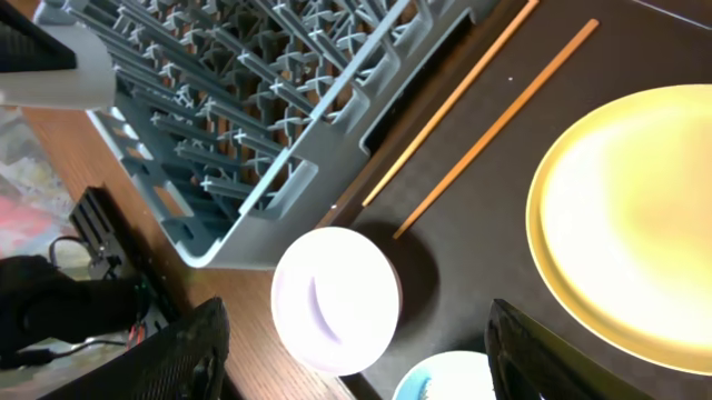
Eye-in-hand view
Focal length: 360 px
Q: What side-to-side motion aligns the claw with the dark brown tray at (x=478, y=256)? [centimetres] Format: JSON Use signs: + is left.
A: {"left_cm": -10.2}
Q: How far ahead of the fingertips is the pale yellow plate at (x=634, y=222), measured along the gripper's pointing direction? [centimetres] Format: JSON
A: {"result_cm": 15.3}
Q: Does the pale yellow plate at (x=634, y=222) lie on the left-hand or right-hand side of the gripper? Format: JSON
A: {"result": "right"}
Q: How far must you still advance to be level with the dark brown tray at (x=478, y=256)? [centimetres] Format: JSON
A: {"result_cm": 17.9}
